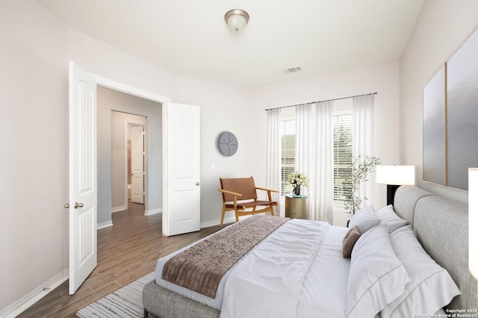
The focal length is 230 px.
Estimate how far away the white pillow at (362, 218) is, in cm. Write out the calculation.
Edge pixels: (348, 228), (375, 212)
Actual size ≈ 28.1 cm
Size in the image = √((375 − 348)² + (228 − 212)²) = 31 px
Distance = focal length × actual size ÷ size in the image = 230 × 28.1 ÷ 31 = 208.5 cm
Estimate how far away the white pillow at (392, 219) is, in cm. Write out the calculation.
Edge pixels: (381, 208), (399, 228)
Actual size ≈ 23.4 cm
Size in the image = √((399 − 381)² + (228 − 208)²) = 27 px
Distance = focal length × actual size ÷ size in the image = 230 × 23.4 ÷ 27 = 199.3 cm
